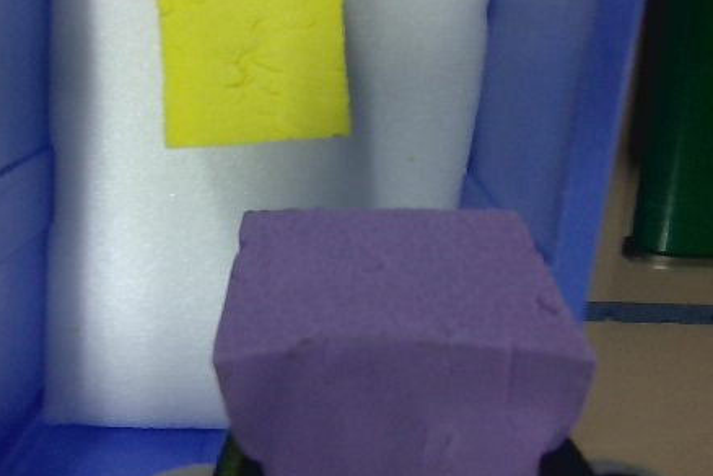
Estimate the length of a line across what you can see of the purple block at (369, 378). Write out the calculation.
True size ≈ 5.9 cm
Edges: (218, 378), (590, 378)
Size in the image = 590 - 218 = 372 px
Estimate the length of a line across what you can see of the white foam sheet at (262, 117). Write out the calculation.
True size ≈ 17.0 cm
Edges: (51, 103), (470, 131)
Size in the image = sqrt((470 - 51)^2 + (131 - 103)^2) = 420 px
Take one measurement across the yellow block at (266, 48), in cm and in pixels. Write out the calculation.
True size ≈ 5.8 cm
Edges: (164, 54), (344, 45)
Size in the image = sqrt((344 - 164)^2 + (54 - 45)^2) = 180 px
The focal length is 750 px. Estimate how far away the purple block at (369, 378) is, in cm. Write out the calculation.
Distance from the camera = focal length * true size / size in the image = 750 * 5.9 / 372 = 11.9 cm
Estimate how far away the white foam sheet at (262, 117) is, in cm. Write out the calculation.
Distance from the camera = focal length * true size / size in the image = 750 * 17.0 / 420 = 30.4 cm
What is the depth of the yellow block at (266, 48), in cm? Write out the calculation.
Distance from the camera = focal length * true size / size in the image = 750 * 5.8 / 180 = 24.2 cm
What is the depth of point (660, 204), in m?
0.280
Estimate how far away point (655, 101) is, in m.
0.282
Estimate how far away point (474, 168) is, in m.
0.304
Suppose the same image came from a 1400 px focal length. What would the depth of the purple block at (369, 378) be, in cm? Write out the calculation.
Distance from the camera = focal length * true size / size in the image = 1400 * 5.9 / 372 = 22.2 cm
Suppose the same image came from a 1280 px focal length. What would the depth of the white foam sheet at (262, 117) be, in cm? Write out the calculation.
Distance from the camera = focal length * true size / size in the image = 1280 * 17.0 / 420 = 51.8 cm
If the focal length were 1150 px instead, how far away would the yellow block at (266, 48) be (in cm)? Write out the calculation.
Distance from the camera = focal length * true size / size in the image = 1150 * 5.8 / 180 = 37.1 cm
